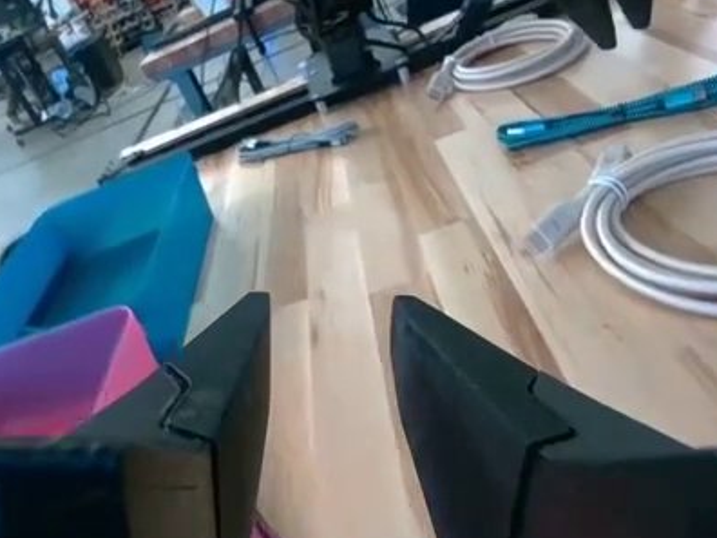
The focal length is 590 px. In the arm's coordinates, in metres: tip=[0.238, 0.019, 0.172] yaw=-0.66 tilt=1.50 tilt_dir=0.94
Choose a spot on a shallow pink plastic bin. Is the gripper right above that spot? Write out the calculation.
Shallow pink plastic bin: at (35, 386)
Where the gripper would land: below the picture
Offset right in the picture ≈ -0.259 m
Offset up in the picture ≈ 0.243 m
Picture right, in the arm's axes = (cos(yaw), sin(yaw)) = (cos(-0.66), sin(-0.66)) = (0.790, -0.613)
Picture up, in the arm's axes = (-sin(yaw), cos(yaw)) = (0.613, 0.790)
Move = offset right × picture right + offset up × picture up = -0.259 × (0.790, -0.613) + 0.243 × (0.613, 0.790) = (-0.056, 0.351) m
Target = tip + move = (0.238, 0.019) + (-0.056, 0.351) = (0.182, 0.370) m
Distance to move = √((-0.056)² + 0.351²) = 0.355 m
Lined up (within 0.02 m)? 0.355 ≥ 0.02, so no
